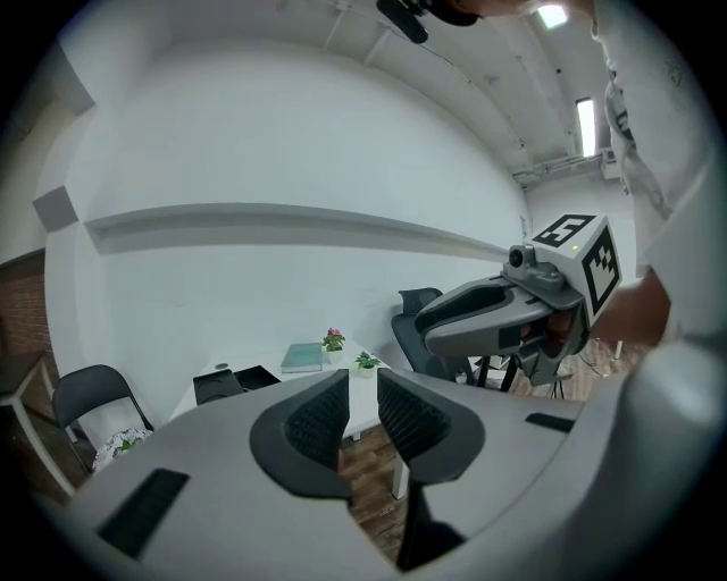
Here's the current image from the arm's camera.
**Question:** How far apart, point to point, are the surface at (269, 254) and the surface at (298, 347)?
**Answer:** Roughly 48.3 cm.

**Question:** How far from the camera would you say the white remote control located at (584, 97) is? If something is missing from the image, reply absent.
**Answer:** absent

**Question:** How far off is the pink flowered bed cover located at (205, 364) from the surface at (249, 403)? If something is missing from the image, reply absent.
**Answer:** absent

